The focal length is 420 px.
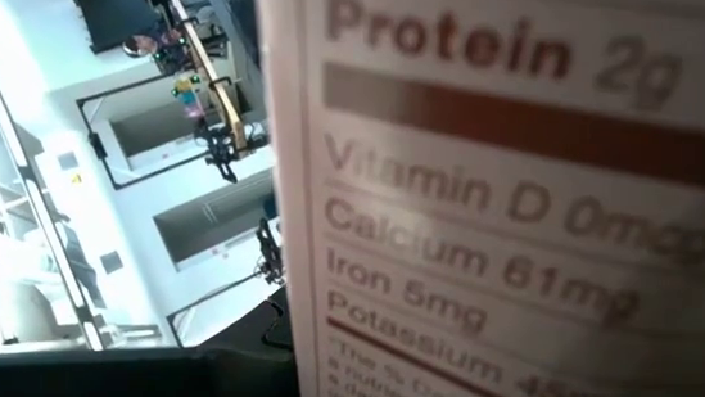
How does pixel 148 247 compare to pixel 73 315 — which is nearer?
pixel 73 315

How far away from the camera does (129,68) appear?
3609mm

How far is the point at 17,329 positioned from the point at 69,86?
1.90 m

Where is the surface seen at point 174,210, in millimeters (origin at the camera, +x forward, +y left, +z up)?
(3884, 1618, -105)

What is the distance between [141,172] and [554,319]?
419.5cm

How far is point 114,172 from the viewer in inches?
146.28

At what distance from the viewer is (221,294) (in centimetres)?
392.2

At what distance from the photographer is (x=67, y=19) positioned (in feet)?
11.39

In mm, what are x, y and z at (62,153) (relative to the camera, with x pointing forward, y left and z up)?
(3572, 2402, 374)

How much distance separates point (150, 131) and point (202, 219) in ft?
2.93

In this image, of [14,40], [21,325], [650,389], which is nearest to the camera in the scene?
[650,389]

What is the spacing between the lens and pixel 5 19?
3362 mm

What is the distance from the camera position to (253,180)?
411.1 cm

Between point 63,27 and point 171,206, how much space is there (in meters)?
1.66

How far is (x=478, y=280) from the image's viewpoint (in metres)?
0.04

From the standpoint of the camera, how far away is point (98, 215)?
366.2 cm

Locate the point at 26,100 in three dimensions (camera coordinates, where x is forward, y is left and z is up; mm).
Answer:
(3451, 2600, 781)

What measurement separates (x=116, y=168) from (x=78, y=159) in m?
0.28

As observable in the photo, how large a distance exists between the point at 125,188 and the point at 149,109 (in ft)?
2.35

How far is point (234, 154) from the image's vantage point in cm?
367.0

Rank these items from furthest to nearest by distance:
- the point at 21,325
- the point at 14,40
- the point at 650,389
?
the point at 14,40 → the point at 21,325 → the point at 650,389

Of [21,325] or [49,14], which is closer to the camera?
[21,325]
